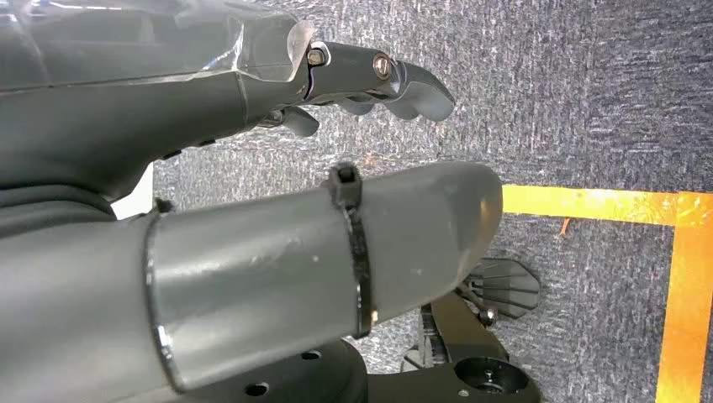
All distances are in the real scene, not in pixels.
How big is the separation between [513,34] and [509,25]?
17mm

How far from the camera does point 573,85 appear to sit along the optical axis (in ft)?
1.773

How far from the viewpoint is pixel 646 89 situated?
498 millimetres

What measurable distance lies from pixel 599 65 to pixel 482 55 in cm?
17.2

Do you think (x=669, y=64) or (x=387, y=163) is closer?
(x=669, y=64)

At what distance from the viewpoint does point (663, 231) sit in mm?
495

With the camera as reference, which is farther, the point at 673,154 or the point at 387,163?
the point at 387,163

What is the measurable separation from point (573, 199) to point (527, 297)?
0.557 ft

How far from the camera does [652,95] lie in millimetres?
496

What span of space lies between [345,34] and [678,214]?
24.61 inches

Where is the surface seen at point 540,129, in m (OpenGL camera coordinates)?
(0.285, 0.118, -0.565)

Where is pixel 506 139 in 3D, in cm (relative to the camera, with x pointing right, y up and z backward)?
(24.2, 10.7, -59.0)

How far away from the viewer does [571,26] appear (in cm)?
53.8

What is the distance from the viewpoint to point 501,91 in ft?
1.934

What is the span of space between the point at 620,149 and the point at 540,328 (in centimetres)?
29.7

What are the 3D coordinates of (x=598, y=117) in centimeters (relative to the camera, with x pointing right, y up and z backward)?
(35.2, 12.9, -52.7)

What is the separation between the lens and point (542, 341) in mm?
576

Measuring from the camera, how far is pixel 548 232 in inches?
22.26

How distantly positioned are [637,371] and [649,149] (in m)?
0.320

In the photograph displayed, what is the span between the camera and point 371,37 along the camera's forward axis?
2.281 ft

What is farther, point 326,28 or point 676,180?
point 326,28
